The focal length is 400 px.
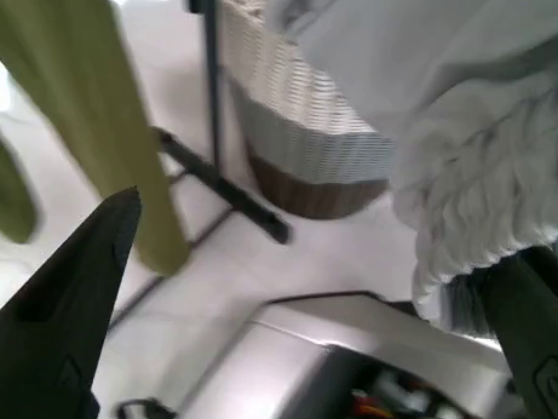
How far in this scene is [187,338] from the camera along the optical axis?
0.725 metres

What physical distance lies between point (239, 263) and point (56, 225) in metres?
0.392

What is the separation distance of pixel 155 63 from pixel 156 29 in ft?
0.467

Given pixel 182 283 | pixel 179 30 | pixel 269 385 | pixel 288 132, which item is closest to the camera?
pixel 269 385

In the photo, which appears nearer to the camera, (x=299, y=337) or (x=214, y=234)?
(x=299, y=337)

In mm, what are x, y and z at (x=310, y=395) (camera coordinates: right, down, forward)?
(37, 229, 486)

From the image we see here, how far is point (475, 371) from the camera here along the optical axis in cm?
50.3

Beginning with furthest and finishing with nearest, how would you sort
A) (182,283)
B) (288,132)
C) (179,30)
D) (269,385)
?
(179,30), (182,283), (288,132), (269,385)

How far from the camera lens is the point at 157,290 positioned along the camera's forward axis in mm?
760

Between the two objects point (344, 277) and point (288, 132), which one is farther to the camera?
point (344, 277)

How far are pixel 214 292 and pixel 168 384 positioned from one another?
0.599 ft

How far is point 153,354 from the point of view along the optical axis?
0.705m

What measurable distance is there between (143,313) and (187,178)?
312mm

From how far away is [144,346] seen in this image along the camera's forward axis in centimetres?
70.8

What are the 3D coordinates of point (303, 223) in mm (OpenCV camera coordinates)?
(49, 32, 866)

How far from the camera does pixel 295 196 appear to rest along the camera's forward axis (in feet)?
2.598

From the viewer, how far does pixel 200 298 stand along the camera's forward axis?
2.505ft

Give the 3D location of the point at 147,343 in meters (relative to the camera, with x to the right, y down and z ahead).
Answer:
(-0.244, 0.247, 0.712)

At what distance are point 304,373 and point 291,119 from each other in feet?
1.156

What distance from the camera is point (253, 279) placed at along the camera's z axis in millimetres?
796

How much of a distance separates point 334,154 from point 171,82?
60.7 cm

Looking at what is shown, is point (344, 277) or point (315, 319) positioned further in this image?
point (344, 277)

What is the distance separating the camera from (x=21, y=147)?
89.0cm
